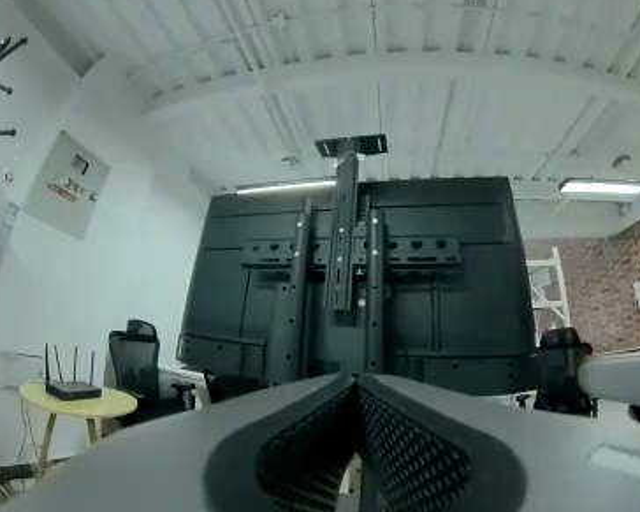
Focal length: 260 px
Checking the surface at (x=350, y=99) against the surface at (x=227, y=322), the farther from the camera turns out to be the surface at (x=350, y=99).
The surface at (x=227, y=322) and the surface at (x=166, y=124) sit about 2.33 meters from each other.
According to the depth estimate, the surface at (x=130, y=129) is 1.84 meters from the camera.
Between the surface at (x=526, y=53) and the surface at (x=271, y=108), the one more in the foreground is the surface at (x=526, y=53).
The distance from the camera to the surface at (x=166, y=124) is 2.23 meters.
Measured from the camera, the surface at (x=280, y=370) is 0.73 meters away.
